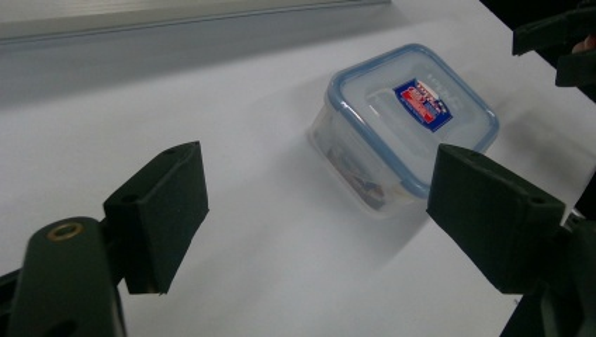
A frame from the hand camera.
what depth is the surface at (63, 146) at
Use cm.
15.2 centimetres from the camera.
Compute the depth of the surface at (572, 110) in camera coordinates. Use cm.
It's about 41.5 centimetres away.
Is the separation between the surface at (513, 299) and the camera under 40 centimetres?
Yes
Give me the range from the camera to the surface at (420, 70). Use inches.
Somewhere near 8.4 inches.
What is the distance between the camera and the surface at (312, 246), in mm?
About 176 millimetres.
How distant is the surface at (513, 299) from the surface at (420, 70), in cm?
That's roughly 17.1 centimetres.
